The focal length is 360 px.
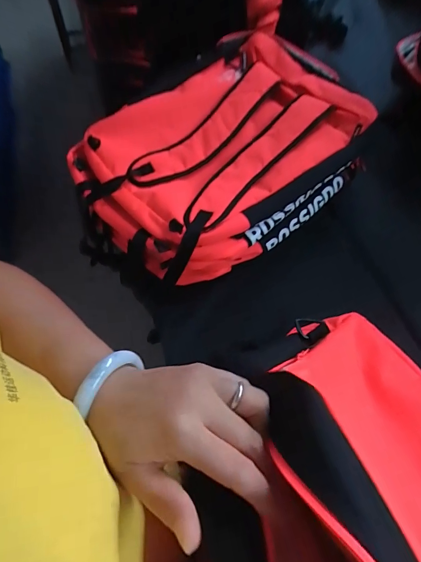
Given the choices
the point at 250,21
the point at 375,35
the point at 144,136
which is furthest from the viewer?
the point at 375,35

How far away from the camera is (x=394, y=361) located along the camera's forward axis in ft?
1.661

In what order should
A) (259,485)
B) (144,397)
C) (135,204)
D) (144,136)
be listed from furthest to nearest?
(144,136) → (135,204) → (144,397) → (259,485)

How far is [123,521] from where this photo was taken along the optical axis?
0.214m

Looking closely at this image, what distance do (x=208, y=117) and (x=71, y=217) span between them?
35.4 cm

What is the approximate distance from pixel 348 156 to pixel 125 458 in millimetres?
636

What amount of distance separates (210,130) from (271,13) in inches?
19.94

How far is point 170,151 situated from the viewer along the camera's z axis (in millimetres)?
702

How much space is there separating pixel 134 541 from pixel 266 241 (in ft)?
1.654

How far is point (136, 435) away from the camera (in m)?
0.218

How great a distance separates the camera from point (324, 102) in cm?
69.3

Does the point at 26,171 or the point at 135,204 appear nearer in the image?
the point at 135,204

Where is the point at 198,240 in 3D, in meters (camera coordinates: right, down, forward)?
(-0.018, -0.064, 0.563)

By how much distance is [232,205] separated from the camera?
0.596 meters

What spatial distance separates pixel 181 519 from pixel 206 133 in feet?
2.282

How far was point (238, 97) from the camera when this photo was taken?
743 mm

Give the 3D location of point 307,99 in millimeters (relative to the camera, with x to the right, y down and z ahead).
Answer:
(192, -361, 705)

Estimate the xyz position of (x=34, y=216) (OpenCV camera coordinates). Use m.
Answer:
(-0.439, -0.160, 0.887)

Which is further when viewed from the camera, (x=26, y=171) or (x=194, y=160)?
(x=26, y=171)

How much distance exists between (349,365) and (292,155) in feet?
1.268

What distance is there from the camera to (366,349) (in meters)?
0.504

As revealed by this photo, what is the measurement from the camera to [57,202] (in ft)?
2.501

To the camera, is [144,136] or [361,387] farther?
[144,136]
